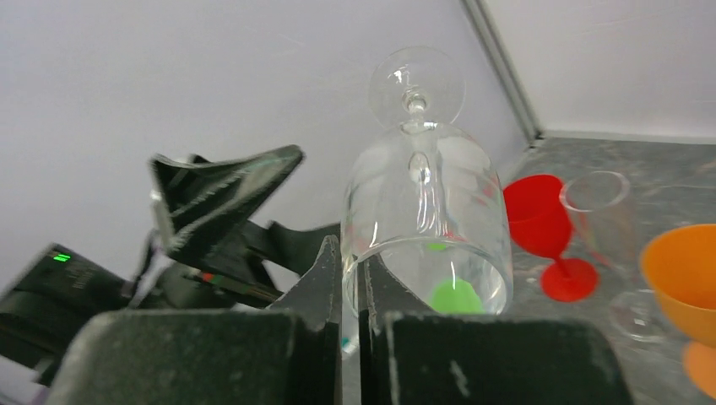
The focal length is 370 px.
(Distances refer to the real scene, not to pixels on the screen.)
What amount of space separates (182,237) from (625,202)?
0.348 m

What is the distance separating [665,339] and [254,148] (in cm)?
59.4

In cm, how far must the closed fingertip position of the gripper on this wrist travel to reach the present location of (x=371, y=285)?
5.6

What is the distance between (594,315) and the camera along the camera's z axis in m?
0.459

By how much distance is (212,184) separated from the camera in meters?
0.217

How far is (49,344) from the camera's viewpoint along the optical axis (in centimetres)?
22.2

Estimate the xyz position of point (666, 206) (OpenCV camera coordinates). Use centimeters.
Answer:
(43.6, 0.4, 50.7)

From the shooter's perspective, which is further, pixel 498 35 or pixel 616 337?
pixel 498 35

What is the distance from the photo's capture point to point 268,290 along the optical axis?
0.241 m

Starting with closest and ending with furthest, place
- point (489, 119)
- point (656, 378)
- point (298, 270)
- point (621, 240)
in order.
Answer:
point (298, 270)
point (621, 240)
point (656, 378)
point (489, 119)

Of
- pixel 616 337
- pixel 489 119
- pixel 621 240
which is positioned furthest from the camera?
pixel 489 119

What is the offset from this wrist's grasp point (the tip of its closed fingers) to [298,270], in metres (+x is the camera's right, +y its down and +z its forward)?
(-0.044, 0.036, 0.139)

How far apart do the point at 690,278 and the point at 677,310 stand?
6.6cm

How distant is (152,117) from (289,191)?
0.772 feet

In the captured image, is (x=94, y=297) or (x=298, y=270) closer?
(x=94, y=297)

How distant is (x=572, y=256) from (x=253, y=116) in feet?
1.746

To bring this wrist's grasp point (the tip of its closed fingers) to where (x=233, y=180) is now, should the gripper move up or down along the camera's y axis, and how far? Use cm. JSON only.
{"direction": "up", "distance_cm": 3.0}

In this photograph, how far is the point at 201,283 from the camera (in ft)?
0.761

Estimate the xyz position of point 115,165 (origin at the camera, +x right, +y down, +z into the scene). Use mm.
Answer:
(-345, -54, 519)

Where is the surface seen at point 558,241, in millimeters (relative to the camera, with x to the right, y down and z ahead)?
(245, 46, 439)

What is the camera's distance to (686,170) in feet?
1.737

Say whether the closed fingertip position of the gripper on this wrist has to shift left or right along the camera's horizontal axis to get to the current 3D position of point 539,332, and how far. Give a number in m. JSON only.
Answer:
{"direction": "right", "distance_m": 0.018}

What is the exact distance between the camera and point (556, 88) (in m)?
0.709

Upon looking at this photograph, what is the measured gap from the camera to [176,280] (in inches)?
9.45

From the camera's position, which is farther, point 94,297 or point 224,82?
point 224,82

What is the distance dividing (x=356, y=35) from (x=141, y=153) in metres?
0.392

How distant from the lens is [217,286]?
0.226 m
